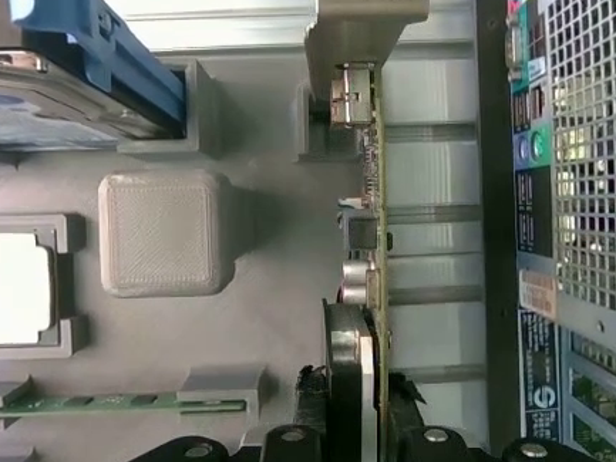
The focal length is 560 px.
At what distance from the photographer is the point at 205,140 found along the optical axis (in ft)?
0.784

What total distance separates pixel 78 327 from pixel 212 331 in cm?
6.1

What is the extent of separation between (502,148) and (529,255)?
51mm

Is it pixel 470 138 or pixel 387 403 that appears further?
pixel 470 138

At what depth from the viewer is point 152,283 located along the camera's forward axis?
12.7 centimetres

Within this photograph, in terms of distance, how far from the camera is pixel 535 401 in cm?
25.9

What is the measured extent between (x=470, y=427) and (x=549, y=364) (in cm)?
5.1

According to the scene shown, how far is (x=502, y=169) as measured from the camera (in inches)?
9.99

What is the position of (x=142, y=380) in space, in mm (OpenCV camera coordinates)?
(-79, 72, 272)

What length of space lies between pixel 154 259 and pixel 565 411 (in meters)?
0.216

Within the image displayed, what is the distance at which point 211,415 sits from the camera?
0.249 meters

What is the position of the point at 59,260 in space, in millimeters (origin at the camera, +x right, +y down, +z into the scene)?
(-113, 14, 259)

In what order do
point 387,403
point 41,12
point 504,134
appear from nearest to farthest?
point 41,12 < point 387,403 < point 504,134

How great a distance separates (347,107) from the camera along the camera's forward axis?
14.4cm

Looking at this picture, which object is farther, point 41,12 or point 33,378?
point 33,378

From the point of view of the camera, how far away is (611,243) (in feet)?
0.582

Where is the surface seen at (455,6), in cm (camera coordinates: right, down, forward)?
(7.2, -11.0, 26.8)

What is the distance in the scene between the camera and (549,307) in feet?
0.733

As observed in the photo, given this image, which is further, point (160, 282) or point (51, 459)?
point (51, 459)

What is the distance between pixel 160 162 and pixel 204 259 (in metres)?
0.150

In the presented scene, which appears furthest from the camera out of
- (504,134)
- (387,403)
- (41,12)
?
(504,134)

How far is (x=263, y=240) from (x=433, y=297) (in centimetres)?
8.8

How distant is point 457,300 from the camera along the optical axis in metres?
0.275
